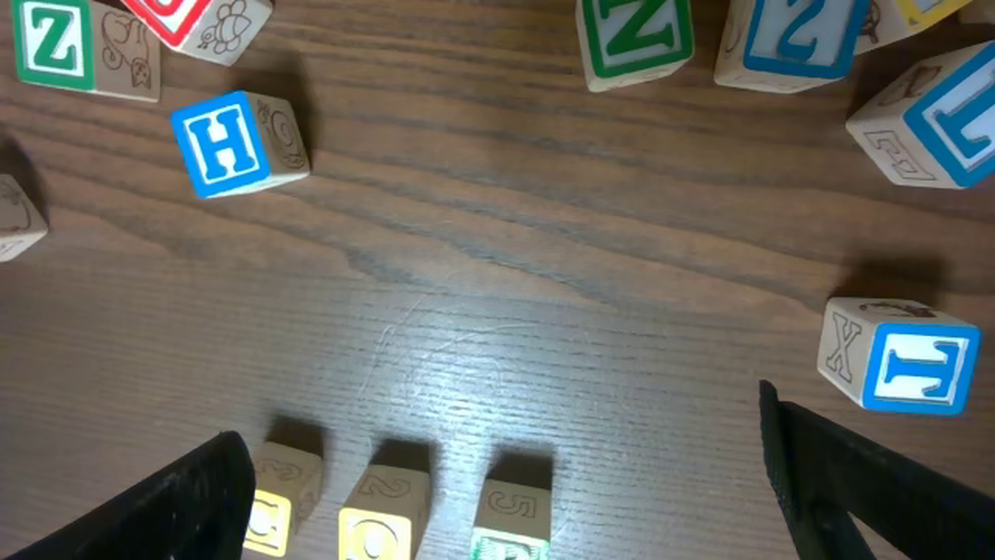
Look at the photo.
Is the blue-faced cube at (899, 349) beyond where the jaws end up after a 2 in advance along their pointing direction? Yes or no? Yes.
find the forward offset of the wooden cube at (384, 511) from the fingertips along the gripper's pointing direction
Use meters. 0.071 m.
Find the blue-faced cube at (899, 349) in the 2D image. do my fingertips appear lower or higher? Lower.
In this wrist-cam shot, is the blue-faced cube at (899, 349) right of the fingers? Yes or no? Yes.
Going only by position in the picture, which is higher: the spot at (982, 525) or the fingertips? The fingertips.
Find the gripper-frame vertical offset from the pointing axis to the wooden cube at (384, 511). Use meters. 0.096 m down.
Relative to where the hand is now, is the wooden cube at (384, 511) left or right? Left.
